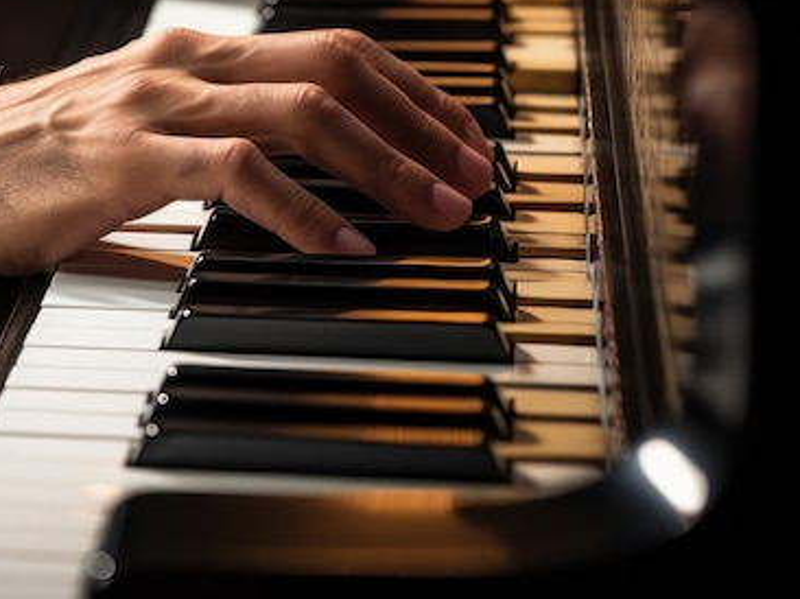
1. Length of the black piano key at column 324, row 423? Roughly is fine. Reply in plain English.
I'd say 10 cm.
